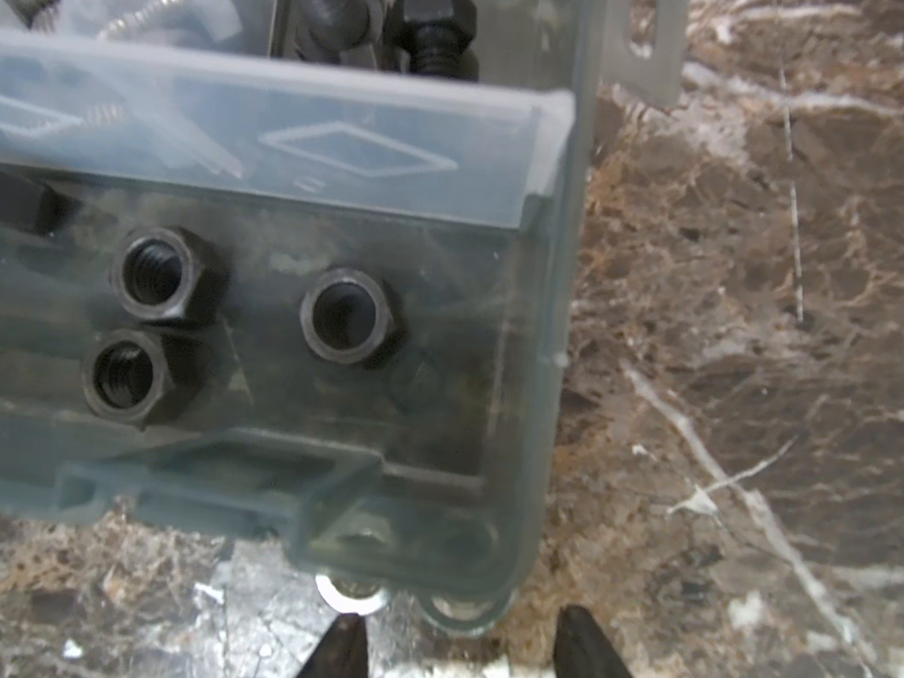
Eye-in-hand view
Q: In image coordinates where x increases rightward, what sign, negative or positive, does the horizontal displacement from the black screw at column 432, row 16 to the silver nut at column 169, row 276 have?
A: Negative.
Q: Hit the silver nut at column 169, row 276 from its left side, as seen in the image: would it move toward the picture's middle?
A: Yes.
